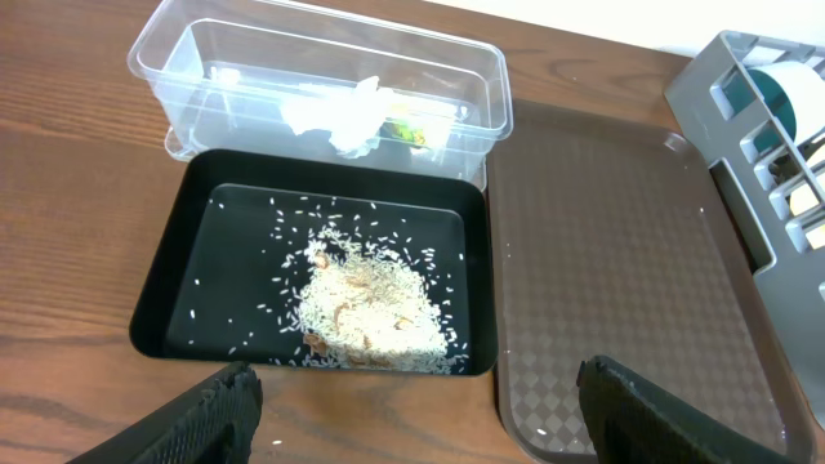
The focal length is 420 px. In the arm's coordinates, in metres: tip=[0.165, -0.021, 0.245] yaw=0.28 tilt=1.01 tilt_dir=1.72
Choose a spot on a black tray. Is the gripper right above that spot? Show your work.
Black tray: at (222, 250)
Going straight down, the gripper lands at: (338, 451)
Gap right in the picture ≈ -0.118 m
Gap up in the picture ≈ 0.156 m
Picture right, in the arm's axes = (cos(yaw), sin(yaw)) = (cos(0.28), sin(0.28)) = (0.961, 0.276)
Picture up, in the arm's axes = (-sin(yaw), cos(yaw)) = (-0.276, 0.961)
Move = gap right * picture right + gap up * picture up = -0.118 * (0.961, 0.276) + 0.156 * (-0.276, 0.961) = (-0.156, 0.117) m
Target = tip + move = (0.165, -0.021) + (-0.156, 0.117) = (0.009, 0.096) m
Distance to move = sqrt((-0.156)^2 + 0.117^2) = 0.195 m
Lined up (within 0.02 m)? 0.195 >= 0.02, so no
